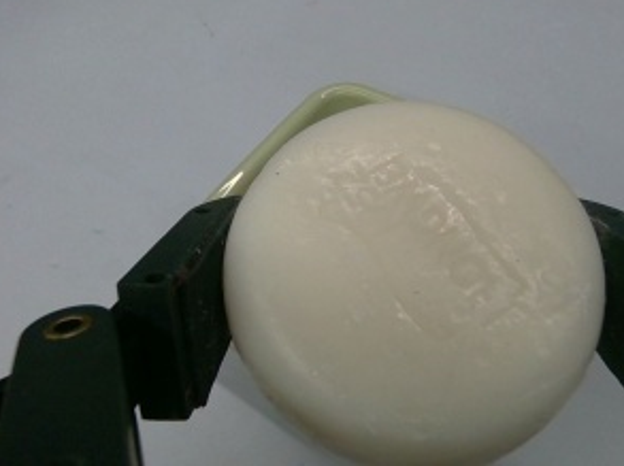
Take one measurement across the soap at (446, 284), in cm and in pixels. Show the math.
Physical span ≈ 6.2 cm
Edge pixels: (224, 284), (603, 284)
Apparent span = 603 - 224 = 379 px
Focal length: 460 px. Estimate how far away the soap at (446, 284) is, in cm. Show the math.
Distance from the camera = focal length * physical span / apparent span = 460 * 6.2 / 379 = 7.5 cm
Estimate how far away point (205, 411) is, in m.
0.165
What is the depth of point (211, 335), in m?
0.076
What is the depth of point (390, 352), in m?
0.068
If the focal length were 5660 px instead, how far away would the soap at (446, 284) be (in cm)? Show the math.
Distance from the camera = focal length * physical span / apparent span = 5660 * 6.2 / 379 = 92.6 cm
